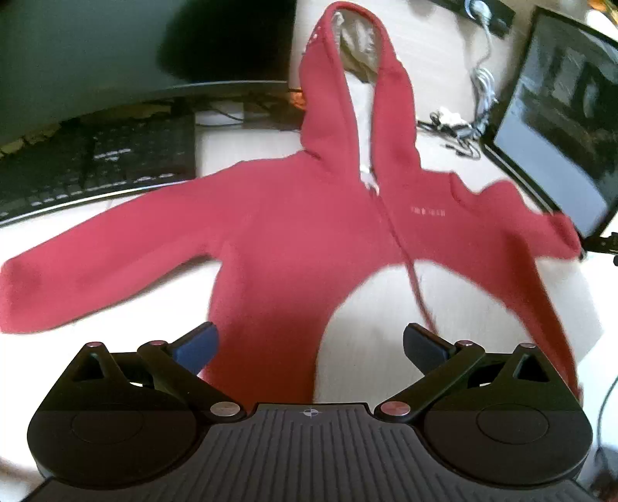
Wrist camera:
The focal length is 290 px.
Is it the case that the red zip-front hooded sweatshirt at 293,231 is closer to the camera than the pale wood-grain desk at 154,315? Nope
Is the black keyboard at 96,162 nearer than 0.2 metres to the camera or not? Nope
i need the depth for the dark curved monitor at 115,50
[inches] 9.5 inches or so.
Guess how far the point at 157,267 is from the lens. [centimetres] Looks like 21.5 centimetres.
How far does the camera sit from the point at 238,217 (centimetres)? The point at 238,217 sits about 27.0 centimetres away.
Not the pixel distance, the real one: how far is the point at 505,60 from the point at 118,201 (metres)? Best guess: 0.816 metres.
